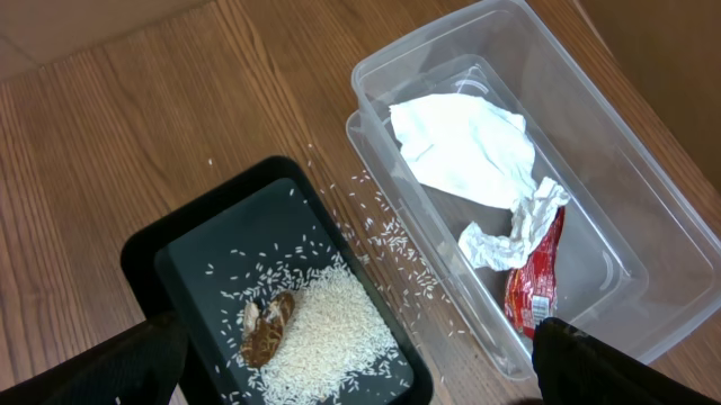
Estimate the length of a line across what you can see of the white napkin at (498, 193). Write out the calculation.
True size ≈ 19.3 cm
Endpoints: (436, 95), (533, 249)
Size in pixels = √((533 − 436)² + (249 − 95)²) = 182 px
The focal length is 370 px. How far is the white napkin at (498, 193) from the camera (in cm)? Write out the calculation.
Distance from the camera = focal length × true size ÷ size in pixels = 370 × 19.3 ÷ 182 = 39.2 cm
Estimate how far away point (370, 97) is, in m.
0.364
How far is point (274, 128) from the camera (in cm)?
41.4
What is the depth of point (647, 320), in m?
0.322
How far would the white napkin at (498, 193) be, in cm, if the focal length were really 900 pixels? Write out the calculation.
Distance from the camera = focal length × true size ÷ size in pixels = 900 × 19.3 ÷ 182 = 95.4 cm
